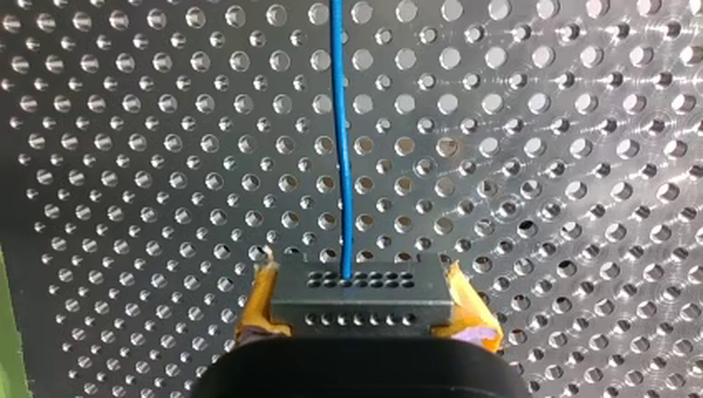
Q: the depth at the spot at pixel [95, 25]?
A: 0.248 metres
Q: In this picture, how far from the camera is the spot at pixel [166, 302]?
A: 0.294 metres
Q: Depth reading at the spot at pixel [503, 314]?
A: 0.265 metres
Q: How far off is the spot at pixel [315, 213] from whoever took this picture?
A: 0.261 metres
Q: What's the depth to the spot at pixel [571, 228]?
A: 0.248 metres
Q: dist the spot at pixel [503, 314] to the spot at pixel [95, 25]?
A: 0.254 metres
